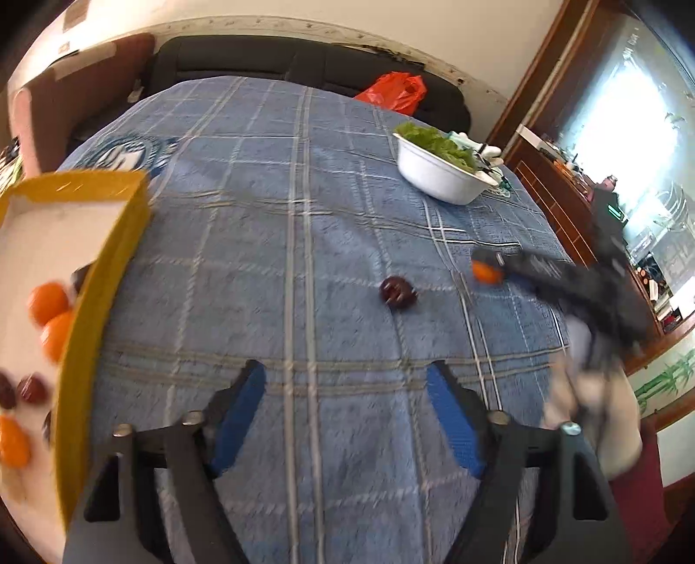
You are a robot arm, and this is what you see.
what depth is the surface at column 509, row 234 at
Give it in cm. 33.9cm
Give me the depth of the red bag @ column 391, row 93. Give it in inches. 31.7in
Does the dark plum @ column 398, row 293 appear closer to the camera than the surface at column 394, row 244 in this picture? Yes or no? yes
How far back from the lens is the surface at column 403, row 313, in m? 0.204m
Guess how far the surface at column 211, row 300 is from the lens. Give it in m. 0.161m
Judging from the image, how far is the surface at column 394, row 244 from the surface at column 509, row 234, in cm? 22.4cm
